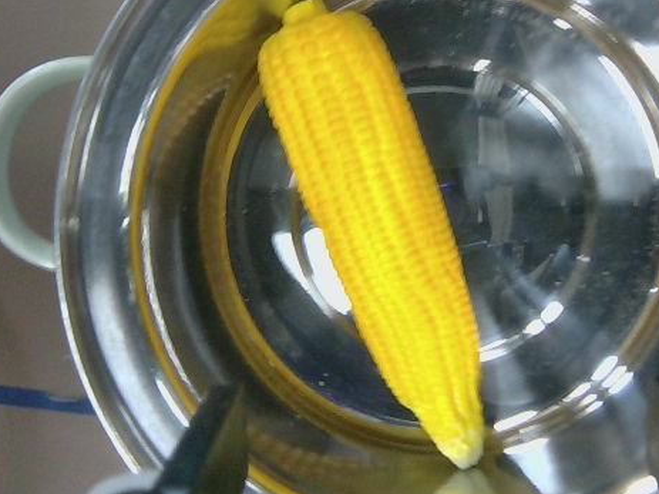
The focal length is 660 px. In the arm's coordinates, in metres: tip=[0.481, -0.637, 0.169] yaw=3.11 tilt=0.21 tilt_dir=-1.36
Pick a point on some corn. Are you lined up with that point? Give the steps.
Corn: pixel (343, 120)
Where the gripper would land: (440, 339)
Error right in the picture ≈ -0.031 m
Error up in the picture ≈ 0.078 m
Picture right, in the arm's axes = (cos(yaw), sin(yaw)) = (cos(3.11), sin(3.11)) = (-1.000, 0.032)
Picture up, in the arm's axes = (-sin(yaw), cos(yaw)) = (-0.032, -1.000)
Move = error right · picture right + error up · picture up = -0.031 · (-1.000, 0.032) + 0.078 · (-0.032, -1.000) = (0.029, -0.079) m
Target = tip + move = (0.481, -0.637) + (0.029, -0.079) = (0.510, -0.716) m
Distance to move = √(0.029² + (-0.079)²) = 0.084 m
Lined up (within 0.02 m)? 0.084 ≥ 0.02, so no
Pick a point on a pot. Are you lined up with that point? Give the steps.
Pot: pixel (615, 74)
Where the gripper would land: (440, 339)
Error right in the picture ≈ 0.076 m
Error up in the picture ≈ 0.100 m
Picture right, in the arm's axes = (cos(yaw), sin(yaw)) = (cos(3.11), sin(3.11)) = (-1.000, 0.032)
Picture up, in the arm's axes = (-sin(yaw), cos(yaw)) = (-0.032, -1.000)
Move = error right · picture right + error up · picture up = 0.076 · (-1.000, 0.032) + 0.100 · (-0.032, -1.000) = (-0.079, -0.098) m
Target = tip + move = (0.481, -0.637) + (-0.079, -0.098) = (0.402, -0.735) m
Distance to move = √((-0.079)² + (-0.098)²) = 0.126 m
Lined up (within 0.02 m)? 0.126 ≥ 0.02, so no
